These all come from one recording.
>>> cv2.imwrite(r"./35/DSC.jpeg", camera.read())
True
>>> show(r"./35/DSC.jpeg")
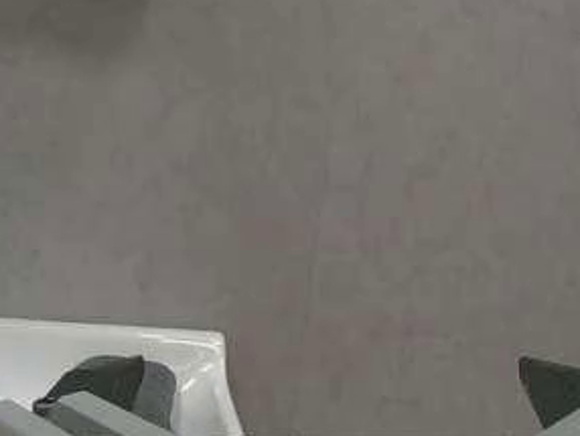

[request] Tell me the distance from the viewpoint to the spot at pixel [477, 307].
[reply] approximately 80.5 centimetres
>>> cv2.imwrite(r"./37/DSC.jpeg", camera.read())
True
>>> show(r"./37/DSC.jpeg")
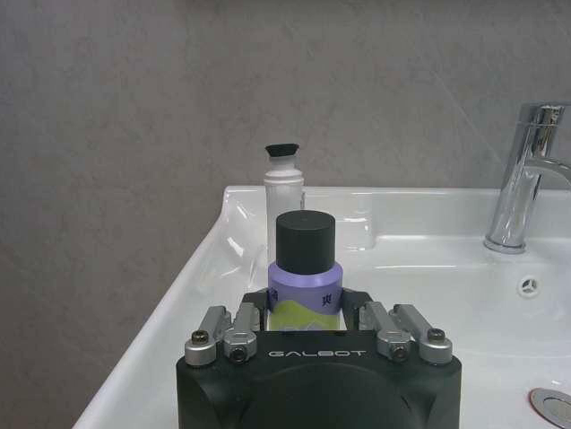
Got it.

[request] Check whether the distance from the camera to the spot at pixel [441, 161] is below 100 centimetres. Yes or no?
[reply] yes
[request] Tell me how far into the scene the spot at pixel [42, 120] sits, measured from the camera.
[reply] approximately 51.4 centimetres
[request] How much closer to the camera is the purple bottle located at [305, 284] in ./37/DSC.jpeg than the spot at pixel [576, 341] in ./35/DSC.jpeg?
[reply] 64.9 centimetres
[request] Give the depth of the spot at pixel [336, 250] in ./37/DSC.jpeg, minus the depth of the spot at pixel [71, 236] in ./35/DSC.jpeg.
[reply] -23.9 centimetres
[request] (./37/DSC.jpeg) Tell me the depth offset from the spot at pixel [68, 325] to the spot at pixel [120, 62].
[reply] approximately -12.5 centimetres
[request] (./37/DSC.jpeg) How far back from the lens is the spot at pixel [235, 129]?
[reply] approximately 51.0 centimetres
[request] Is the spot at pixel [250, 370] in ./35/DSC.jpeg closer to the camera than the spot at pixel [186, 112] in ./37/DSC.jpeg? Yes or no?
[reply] no
